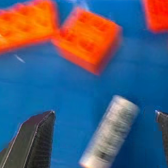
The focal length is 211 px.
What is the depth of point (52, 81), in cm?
17.1
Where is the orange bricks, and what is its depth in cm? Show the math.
Position in the image: (88, 39)
Endpoints: (73, 62), (100, 16)
Apparent span = sqrt((100 - 73)^2 + (62 - 16)^2) = 53 px
True span: about 3.9 cm
Distance from the camera = focal length * true span / apparent span = 211 * 3.9 / 53 = 15.5 cm
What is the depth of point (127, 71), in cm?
16.0
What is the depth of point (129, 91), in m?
0.155
